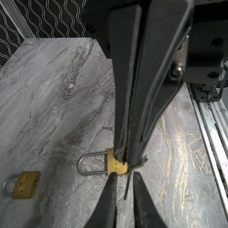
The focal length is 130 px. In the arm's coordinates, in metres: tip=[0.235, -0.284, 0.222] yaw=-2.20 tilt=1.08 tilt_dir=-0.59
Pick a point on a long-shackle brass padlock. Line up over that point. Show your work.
Long-shackle brass padlock: pixel (118, 167)
Spot straight below the gripper: (125, 180)
Gap right in the picture ≈ -0.030 m
Gap up in the picture ≈ 0.048 m
Picture right, in the arm's axes = (cos(yaw), sin(yaw)) = (cos(-2.20), sin(-2.20)) = (-0.589, -0.808)
Picture up, in the arm's axes = (-sin(yaw), cos(yaw)) = (0.808, -0.589)
Move = gap right × picture right + gap up × picture up = -0.030 × (-0.589, -0.808) + 0.048 × (0.808, -0.589) = (0.056, -0.004) m
New position = tip + move = (0.235, -0.284) + (0.056, -0.004) = (0.291, -0.288) m
Length of the move = √(0.056² + (-0.004)²) = 0.056 m
Already lined up (within 0.02 m)? 0.056 ≥ 0.02, so no
